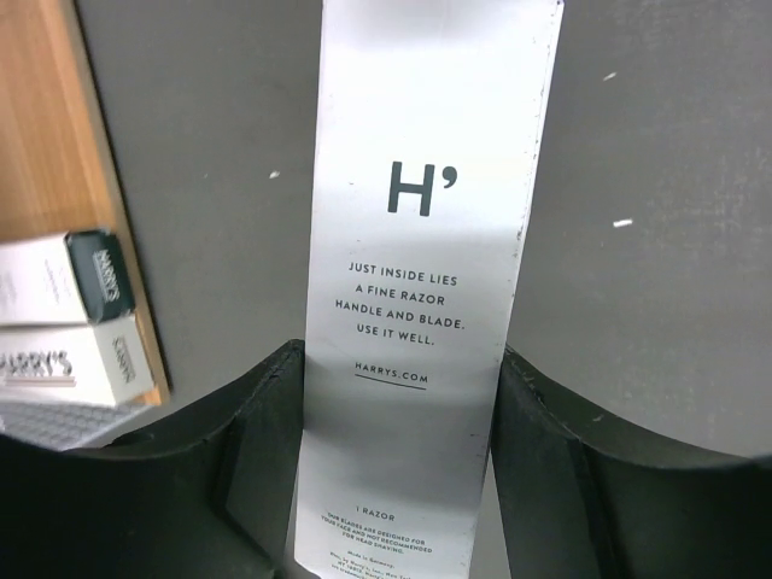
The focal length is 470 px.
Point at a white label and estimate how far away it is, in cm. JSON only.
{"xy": [436, 85], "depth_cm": 10.7}
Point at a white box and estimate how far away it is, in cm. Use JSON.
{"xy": [87, 364], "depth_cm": 31.5}
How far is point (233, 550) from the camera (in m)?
0.081
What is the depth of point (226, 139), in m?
0.279
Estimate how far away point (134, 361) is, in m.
0.328
